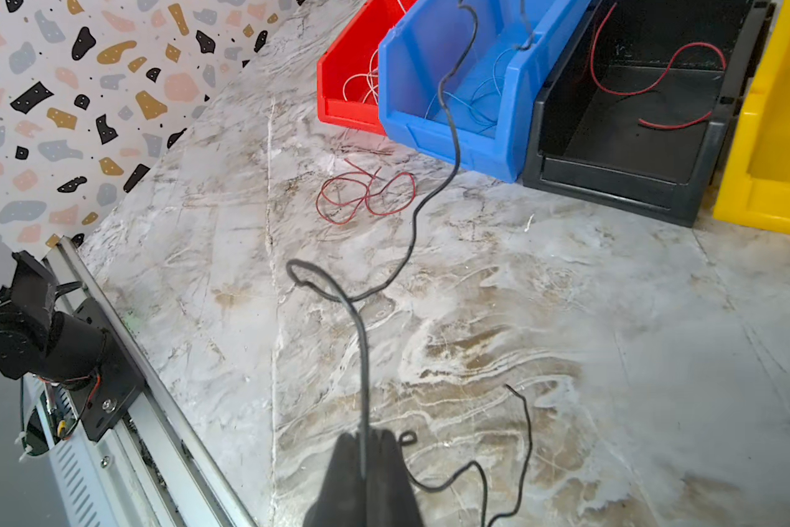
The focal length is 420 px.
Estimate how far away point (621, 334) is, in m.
0.29
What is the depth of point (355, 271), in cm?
41.4
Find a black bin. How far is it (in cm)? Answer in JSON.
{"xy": [582, 122], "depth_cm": 39.3}
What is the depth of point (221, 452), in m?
0.37
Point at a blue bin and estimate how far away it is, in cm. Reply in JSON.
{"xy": [498, 137], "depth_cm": 34.0}
